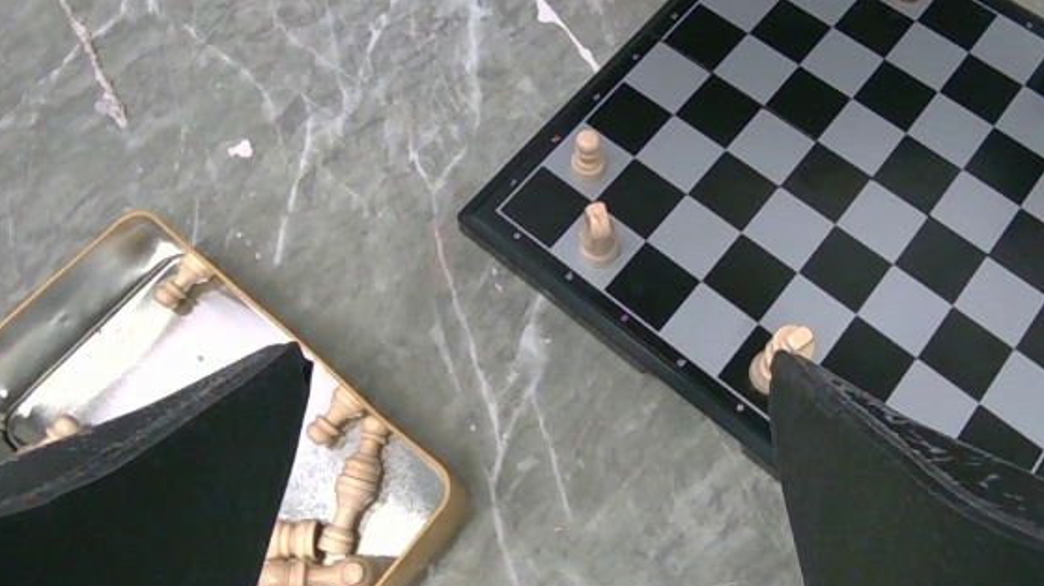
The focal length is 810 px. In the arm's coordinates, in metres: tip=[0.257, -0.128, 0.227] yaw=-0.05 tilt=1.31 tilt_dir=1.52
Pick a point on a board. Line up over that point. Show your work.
Board: pixel (863, 189)
Where the gripper would land: (556, 522)
Offset right in the image ~ 0.144 m
Offset up in the image ~ 0.151 m
Image right, in the arm's axes = (cos(yaw), sin(yaw)) = (cos(-0.05), sin(-0.05)) = (0.999, -0.050)
Image up, in the arm's axes = (-sin(yaw), cos(yaw)) = (0.050, 0.999)
Move = offset right * image right + offset up * image up = 0.144 * (0.999, -0.050) + 0.151 * (0.050, 0.999) = (0.151, 0.144) m
New position = tip + move = (0.257, -0.128) + (0.151, 0.144) = (0.408, 0.016) m
Distance to move = sqrt(0.151**2 + 0.144**2) = 0.209 m
Lined up already (within 0.02 m)? 0.209 >= 0.02, so no
